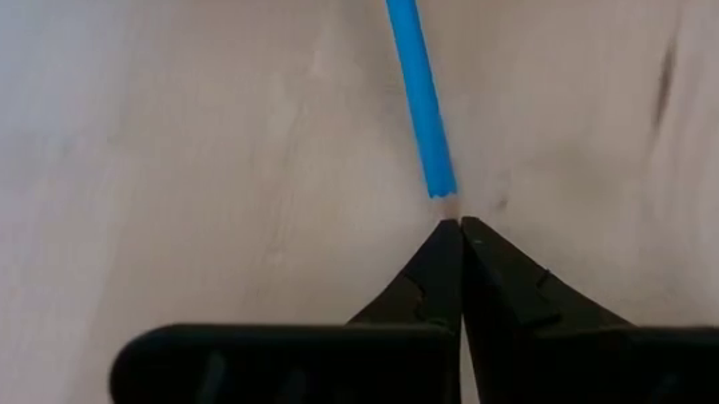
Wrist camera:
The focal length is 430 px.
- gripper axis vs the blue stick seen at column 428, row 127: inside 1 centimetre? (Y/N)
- N
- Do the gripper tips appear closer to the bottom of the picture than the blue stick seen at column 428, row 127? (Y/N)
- Y.
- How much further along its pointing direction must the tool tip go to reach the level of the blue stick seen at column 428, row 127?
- Looks like 0.3 inches.
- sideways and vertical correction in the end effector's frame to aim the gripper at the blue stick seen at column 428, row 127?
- Move the gripper 0.2 inches to the left and 1.1 inches up.
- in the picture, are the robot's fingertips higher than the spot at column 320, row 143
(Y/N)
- N.
